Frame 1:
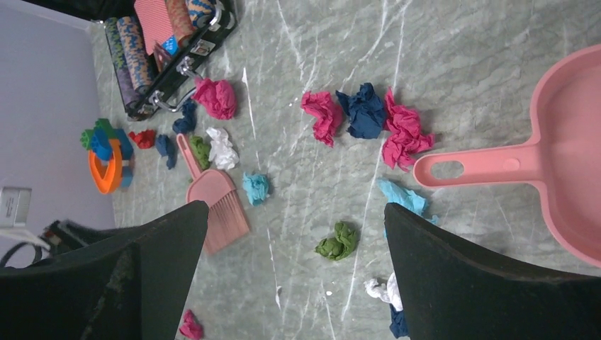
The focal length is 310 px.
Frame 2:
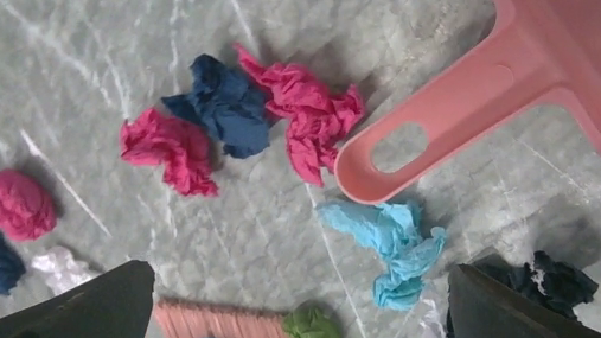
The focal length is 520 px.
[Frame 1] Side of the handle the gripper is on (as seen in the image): left
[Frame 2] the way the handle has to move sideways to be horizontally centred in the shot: left.
